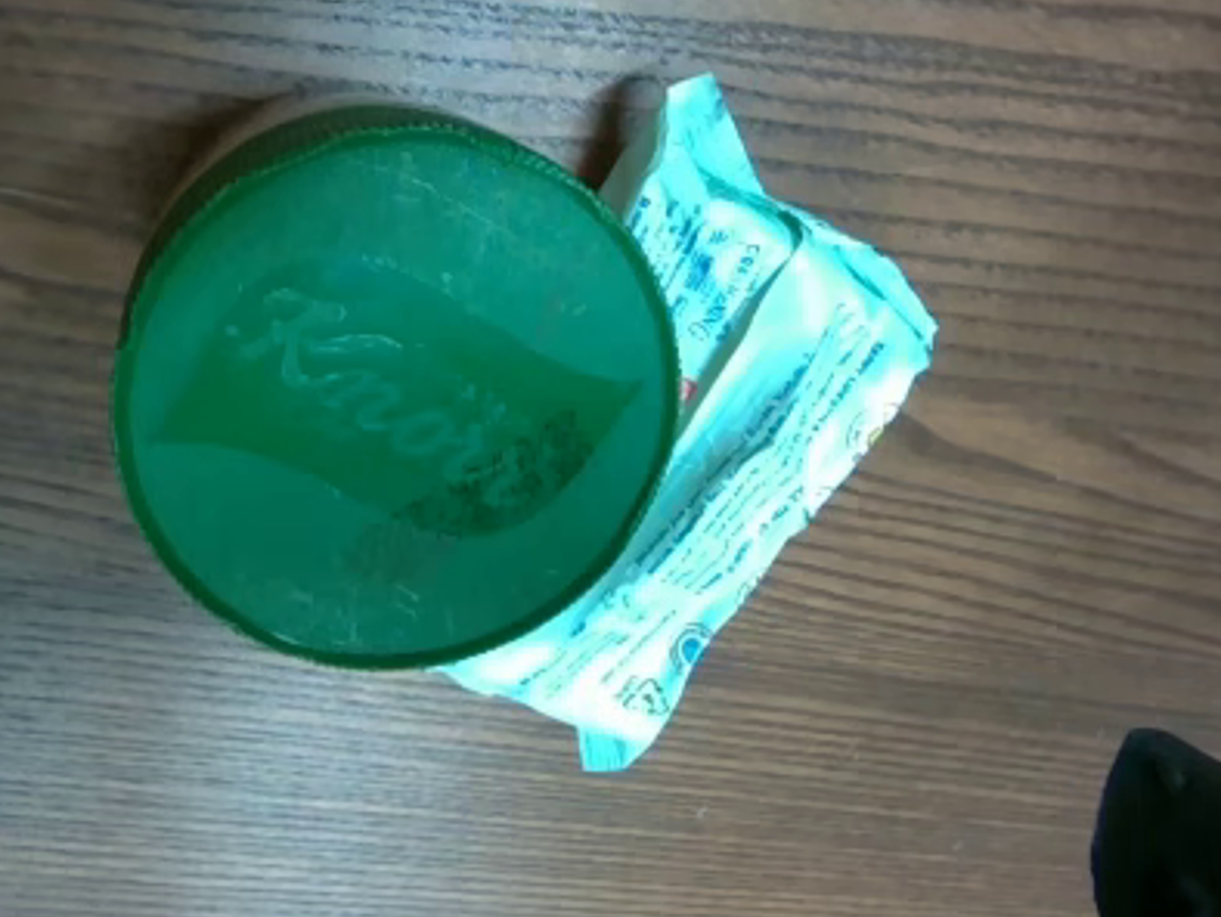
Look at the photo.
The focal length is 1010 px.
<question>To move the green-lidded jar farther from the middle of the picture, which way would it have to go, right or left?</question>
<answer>left</answer>
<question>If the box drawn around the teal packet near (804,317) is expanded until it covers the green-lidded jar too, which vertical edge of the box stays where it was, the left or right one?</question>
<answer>right</answer>
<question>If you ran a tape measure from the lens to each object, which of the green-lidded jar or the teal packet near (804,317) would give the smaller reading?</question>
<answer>the green-lidded jar</answer>
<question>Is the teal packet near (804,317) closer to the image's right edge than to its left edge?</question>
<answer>yes</answer>
